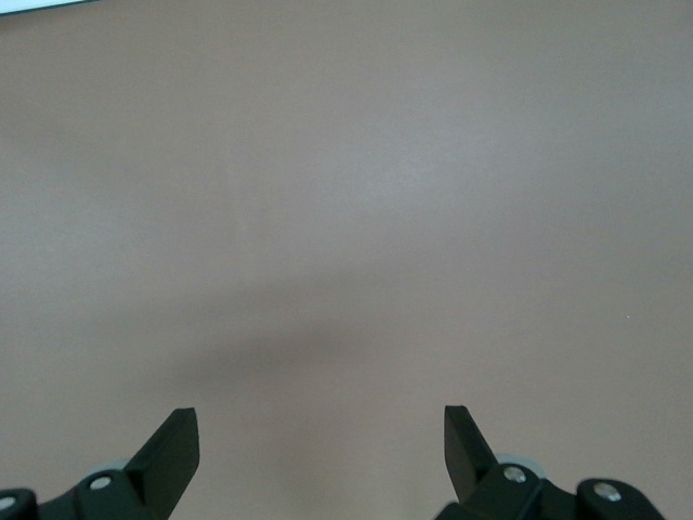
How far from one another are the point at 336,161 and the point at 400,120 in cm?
11.1

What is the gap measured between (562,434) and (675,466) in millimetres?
188

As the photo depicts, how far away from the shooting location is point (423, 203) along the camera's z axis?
62.9 centimetres

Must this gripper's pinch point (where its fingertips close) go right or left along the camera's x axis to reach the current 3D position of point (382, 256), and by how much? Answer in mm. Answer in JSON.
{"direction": "right", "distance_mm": 62}

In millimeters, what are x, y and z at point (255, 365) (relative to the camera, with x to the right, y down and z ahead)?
(-149, 165, 663)

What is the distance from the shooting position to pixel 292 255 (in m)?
0.643

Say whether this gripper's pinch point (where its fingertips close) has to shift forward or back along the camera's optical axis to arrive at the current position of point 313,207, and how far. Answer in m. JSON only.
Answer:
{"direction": "forward", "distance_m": 0.470}

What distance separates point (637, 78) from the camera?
1.973 feet

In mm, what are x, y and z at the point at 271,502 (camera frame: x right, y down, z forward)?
(-129, 398, 688)

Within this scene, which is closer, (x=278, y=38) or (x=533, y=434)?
(x=278, y=38)

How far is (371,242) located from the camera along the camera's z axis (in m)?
0.638

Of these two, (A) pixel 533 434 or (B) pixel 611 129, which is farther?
(A) pixel 533 434

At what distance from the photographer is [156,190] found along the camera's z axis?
2.086 feet

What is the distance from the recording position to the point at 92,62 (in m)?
0.617

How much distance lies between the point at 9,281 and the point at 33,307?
0.178ft

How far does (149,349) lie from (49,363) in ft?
0.555

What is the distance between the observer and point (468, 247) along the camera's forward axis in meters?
0.635

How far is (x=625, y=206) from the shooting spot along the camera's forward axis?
0.622m

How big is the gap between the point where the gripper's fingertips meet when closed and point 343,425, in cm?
54.5

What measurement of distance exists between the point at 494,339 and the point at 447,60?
16.69 inches

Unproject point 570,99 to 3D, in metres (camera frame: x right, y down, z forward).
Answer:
(0.322, -0.237, 0.606)

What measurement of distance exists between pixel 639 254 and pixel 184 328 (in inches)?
27.94

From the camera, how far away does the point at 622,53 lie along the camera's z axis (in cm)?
59.8

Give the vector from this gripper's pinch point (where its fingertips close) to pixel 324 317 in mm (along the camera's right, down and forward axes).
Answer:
(-28, 28, 489)
